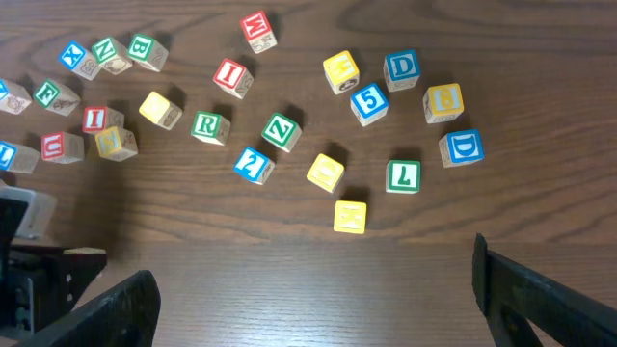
(1) Is point 523,47 nearer to the point the photo was taken from than point 571,327? (yes/no)
Solution: no
(2) Measure point 213,93 to point 513,181, straight line. In m, please. Tell me briefly.
Solution: 0.352 m
(3) What distance is point 205,187 from the camera at (m)? Answer in a sentence.
Solution: I'd say 0.370 m.
